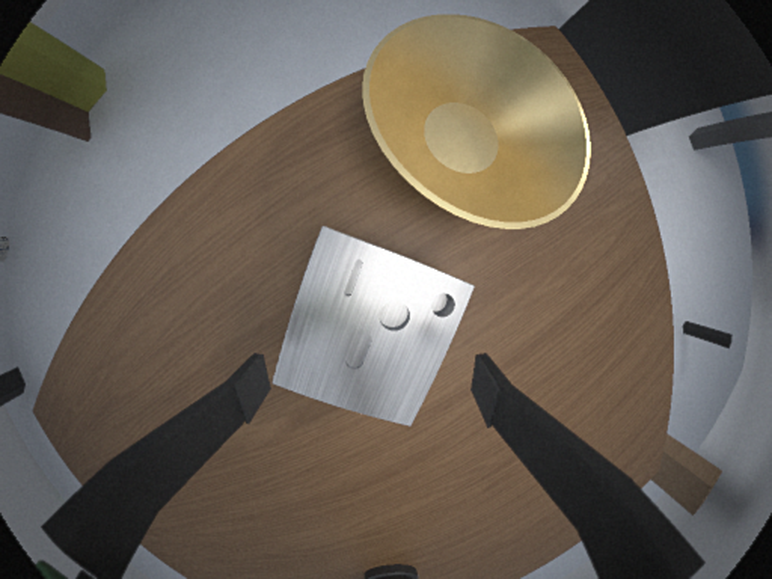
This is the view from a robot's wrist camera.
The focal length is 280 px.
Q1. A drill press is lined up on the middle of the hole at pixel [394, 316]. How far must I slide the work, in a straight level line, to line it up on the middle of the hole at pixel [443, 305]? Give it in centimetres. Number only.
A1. 3.0

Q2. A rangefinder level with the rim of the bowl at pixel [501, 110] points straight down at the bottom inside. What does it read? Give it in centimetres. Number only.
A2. 6.4

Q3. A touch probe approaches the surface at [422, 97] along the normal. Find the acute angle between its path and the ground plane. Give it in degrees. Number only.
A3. 38

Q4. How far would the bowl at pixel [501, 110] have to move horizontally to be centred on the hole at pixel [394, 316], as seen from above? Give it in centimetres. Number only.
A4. 15.3

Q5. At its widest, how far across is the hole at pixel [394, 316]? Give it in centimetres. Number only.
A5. 1.8

